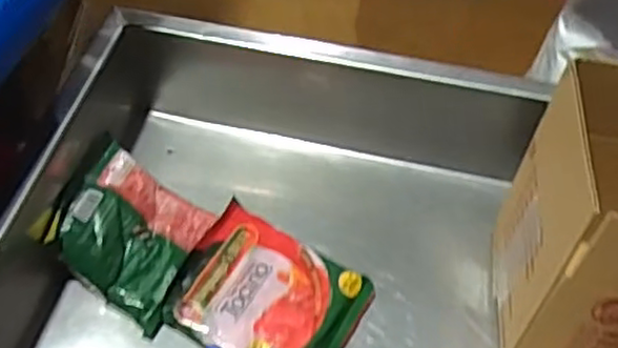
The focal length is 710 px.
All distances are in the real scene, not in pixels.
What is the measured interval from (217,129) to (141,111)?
0.087 m

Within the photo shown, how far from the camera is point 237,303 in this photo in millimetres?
655

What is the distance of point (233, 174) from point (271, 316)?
181 mm

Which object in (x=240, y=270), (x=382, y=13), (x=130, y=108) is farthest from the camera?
(x=382, y=13)

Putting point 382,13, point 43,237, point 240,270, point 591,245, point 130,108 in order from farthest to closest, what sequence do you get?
point 382,13, point 130,108, point 240,270, point 43,237, point 591,245

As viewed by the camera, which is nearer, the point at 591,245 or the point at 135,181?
the point at 591,245

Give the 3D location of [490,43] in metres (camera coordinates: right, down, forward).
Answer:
(0.458, -0.331, 1.846)

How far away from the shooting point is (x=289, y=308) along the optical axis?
655 mm

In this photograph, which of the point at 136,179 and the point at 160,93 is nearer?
the point at 136,179

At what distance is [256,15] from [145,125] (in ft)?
3.527

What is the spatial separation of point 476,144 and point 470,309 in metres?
0.174

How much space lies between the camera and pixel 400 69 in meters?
0.701

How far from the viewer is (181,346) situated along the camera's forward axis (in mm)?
652

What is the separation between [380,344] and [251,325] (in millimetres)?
125

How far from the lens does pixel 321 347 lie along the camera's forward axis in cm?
64.5

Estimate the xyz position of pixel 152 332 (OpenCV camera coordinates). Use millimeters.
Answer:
(-144, 146, 650)

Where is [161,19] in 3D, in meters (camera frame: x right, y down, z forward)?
(-0.150, -0.157, 0.712)

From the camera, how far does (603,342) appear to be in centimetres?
58.0

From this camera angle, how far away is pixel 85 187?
64.8 centimetres

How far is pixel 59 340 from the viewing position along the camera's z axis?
63.0 cm

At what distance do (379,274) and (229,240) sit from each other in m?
0.153

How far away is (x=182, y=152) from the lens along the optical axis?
76.8 centimetres

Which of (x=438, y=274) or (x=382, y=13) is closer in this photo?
(x=438, y=274)
